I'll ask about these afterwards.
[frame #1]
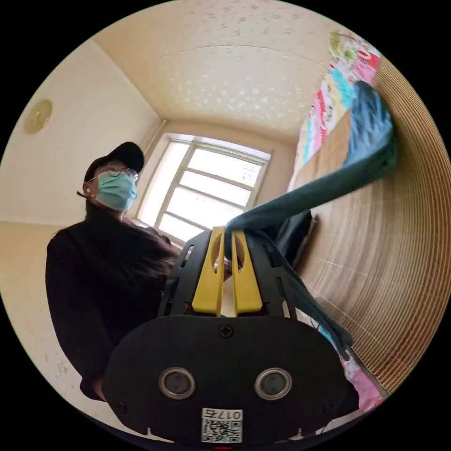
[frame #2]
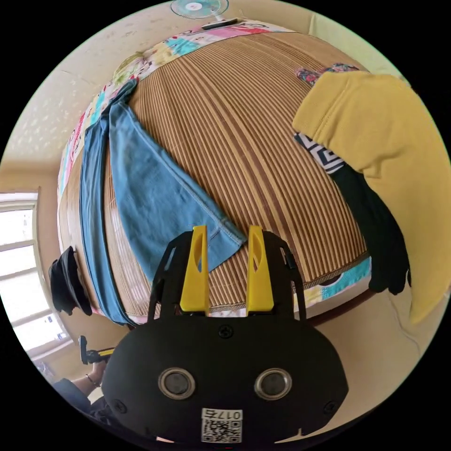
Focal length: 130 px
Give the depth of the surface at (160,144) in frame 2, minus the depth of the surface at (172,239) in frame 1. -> -1.88 m
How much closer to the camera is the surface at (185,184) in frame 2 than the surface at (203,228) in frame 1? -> 1.90 m
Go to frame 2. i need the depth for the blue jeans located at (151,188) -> 0.22 m
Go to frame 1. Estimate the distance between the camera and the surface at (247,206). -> 2.04 m
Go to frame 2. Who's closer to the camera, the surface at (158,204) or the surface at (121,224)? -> The surface at (158,204)
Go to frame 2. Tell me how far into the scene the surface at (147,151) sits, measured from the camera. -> 0.22 m
